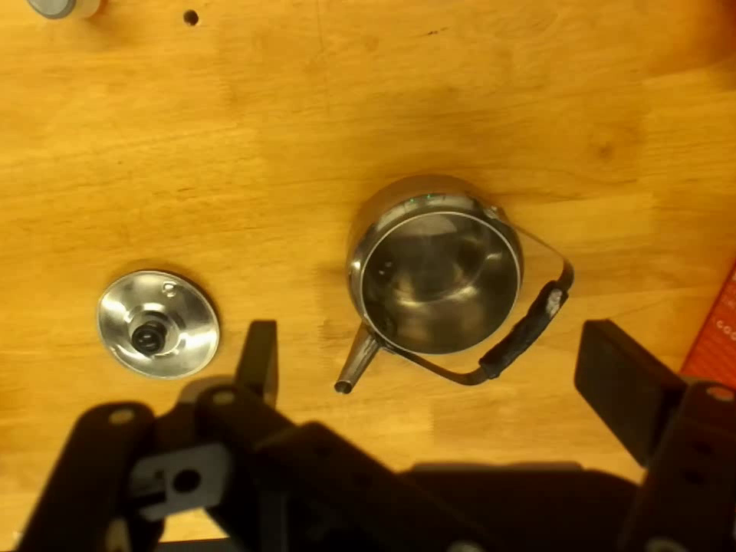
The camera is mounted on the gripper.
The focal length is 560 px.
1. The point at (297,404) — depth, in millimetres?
466 millimeters
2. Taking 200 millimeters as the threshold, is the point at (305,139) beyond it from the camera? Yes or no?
yes
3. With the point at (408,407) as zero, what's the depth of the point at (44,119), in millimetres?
-100 millimeters
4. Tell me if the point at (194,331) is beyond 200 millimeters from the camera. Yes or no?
yes
